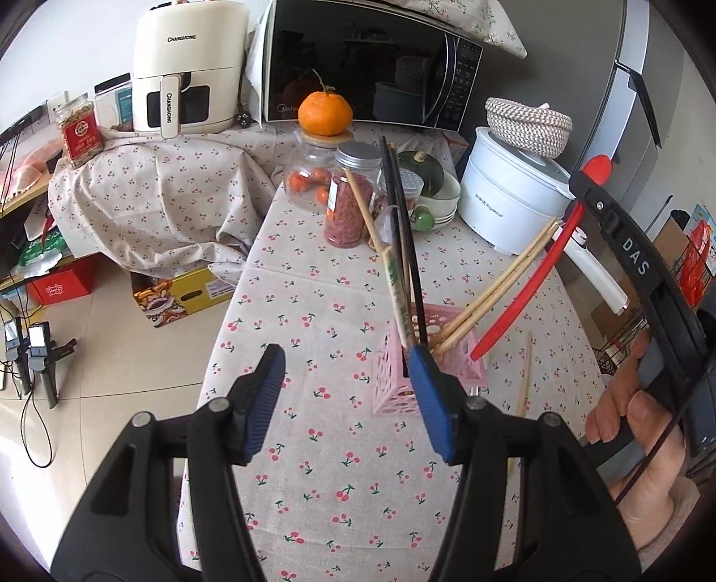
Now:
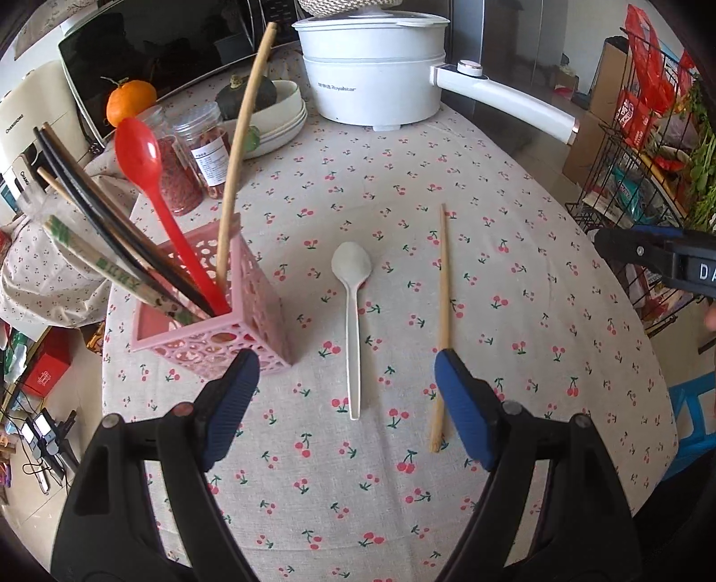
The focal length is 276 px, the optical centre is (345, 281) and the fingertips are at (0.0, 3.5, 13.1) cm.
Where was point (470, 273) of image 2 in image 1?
[537, 383]
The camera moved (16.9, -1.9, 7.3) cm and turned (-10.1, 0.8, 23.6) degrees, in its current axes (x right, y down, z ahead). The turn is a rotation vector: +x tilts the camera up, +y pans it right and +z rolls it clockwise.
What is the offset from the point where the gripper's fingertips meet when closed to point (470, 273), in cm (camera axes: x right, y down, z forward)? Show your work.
Match in image 1: (537, 383)
Lens distortion: too large to triangulate
Depth ≈ 23.2 cm
Right of the camera ≈ 11.2 cm
Down from the camera ≈ -0.8 cm
Offset = (right, down, depth) - fingertips = (11.2, -0.8, 23.2) - (0.0, 3.5, 13.1) = (11.2, -4.3, 10.1) cm
Between the fingers? no
